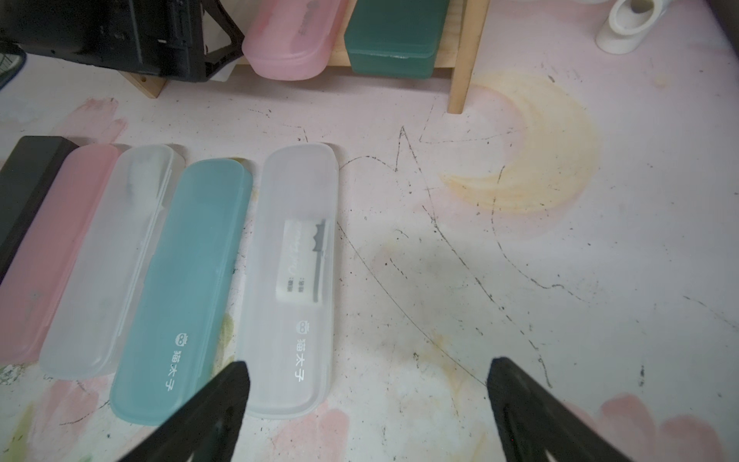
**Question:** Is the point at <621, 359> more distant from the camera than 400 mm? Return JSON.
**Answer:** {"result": false}

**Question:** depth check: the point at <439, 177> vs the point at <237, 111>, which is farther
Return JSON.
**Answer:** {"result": "point at <237, 111>"}

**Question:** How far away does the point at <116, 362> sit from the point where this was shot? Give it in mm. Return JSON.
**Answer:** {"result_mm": 225}

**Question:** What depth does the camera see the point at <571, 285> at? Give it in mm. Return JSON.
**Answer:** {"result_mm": 197}

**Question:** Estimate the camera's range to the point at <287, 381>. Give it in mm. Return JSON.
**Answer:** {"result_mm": 188}

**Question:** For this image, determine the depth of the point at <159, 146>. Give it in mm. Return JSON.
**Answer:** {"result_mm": 292}

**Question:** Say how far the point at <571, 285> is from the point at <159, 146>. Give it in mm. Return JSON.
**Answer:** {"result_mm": 420}

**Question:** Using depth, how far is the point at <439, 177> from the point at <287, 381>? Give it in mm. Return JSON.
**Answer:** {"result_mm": 203}

